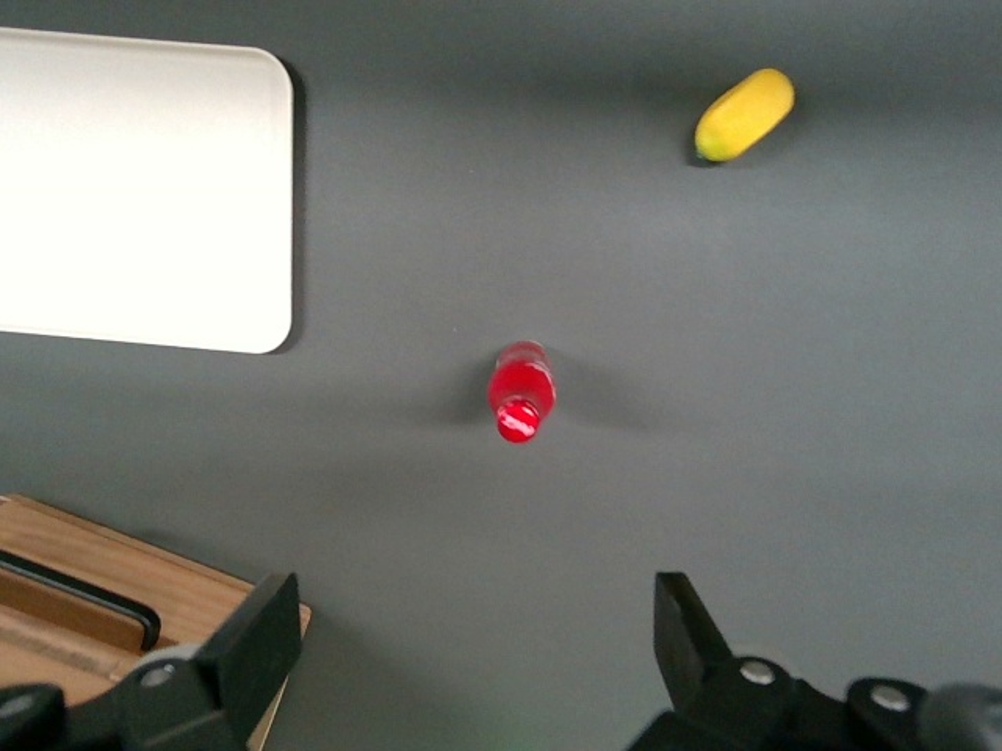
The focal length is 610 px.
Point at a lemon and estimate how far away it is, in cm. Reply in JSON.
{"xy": [742, 113], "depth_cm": 47.3}
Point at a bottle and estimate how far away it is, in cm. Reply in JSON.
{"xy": [519, 393], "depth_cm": 42.0}
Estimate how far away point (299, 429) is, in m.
0.592
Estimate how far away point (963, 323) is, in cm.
54.9
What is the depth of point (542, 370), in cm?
47.2
